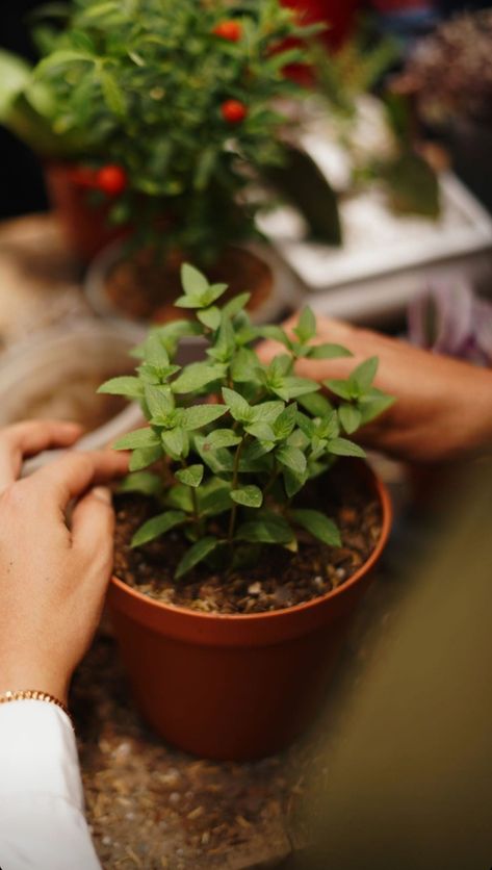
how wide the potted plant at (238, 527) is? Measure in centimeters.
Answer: approx. 12.9 cm
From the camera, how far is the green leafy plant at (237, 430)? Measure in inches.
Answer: approx. 24.0 in
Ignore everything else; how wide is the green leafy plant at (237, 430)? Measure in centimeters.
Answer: approx. 13.3 cm
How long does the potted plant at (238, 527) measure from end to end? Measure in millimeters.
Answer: approx. 223 mm
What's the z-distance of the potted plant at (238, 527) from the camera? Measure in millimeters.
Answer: approx. 651 mm
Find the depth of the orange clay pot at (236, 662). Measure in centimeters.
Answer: approx. 62.8 cm
